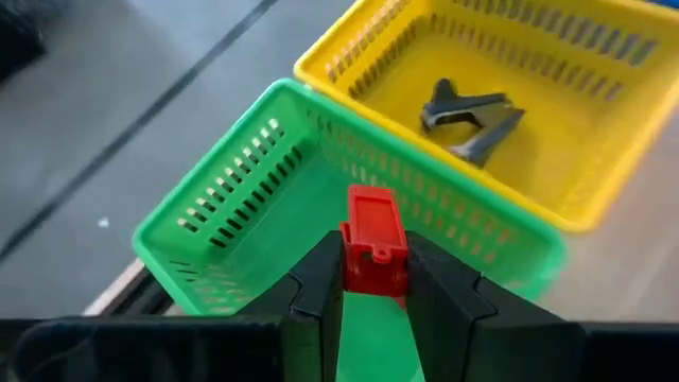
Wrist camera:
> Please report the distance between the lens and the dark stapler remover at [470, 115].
7.5 inches
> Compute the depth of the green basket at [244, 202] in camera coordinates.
8.0 inches
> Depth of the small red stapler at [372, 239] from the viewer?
3.9 inches
